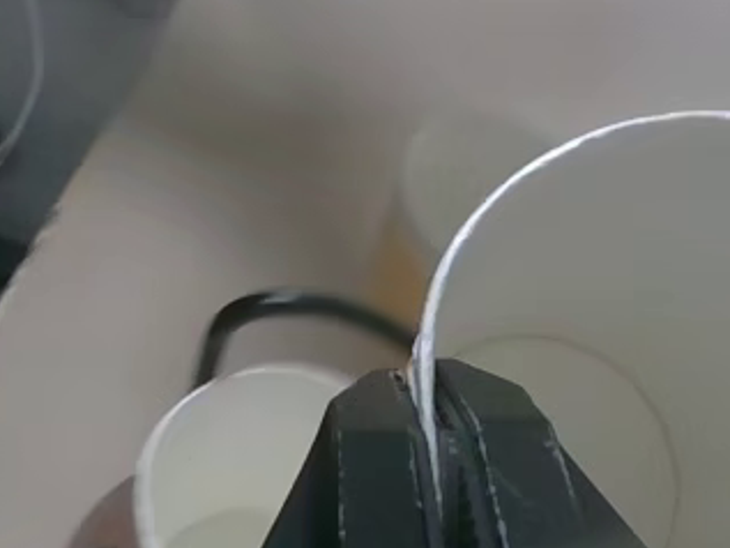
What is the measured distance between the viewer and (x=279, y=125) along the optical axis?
410mm

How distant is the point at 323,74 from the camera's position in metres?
0.438

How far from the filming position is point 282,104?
1.373ft

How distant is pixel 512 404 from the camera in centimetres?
7.7

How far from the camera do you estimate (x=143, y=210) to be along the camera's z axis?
364 millimetres

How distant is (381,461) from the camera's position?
72mm

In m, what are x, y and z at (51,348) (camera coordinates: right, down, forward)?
(-0.112, 0.027, 0.321)

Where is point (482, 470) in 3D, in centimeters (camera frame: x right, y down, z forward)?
(0.9, 1.5, 7.0)

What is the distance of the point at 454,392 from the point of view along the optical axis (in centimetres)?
7.9

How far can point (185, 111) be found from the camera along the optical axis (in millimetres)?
399

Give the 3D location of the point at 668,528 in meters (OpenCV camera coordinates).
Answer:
(0.050, 0.042, 0.151)

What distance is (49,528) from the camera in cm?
28.5

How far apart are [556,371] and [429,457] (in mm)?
72
